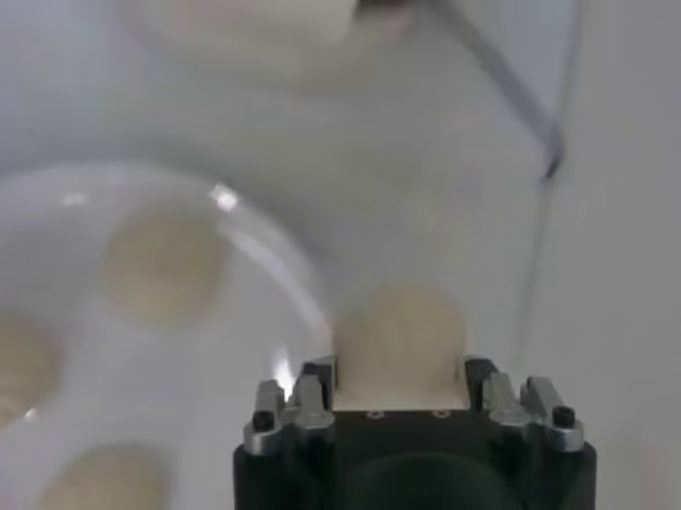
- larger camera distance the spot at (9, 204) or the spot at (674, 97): the spot at (674, 97)
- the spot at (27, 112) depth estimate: 34.6cm
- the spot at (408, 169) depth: 44.7cm
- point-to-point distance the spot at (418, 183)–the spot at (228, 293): 20.9cm
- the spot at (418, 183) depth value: 45.0cm
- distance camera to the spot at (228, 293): 37.7cm
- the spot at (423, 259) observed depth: 45.0cm
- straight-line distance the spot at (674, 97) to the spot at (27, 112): 72.1cm
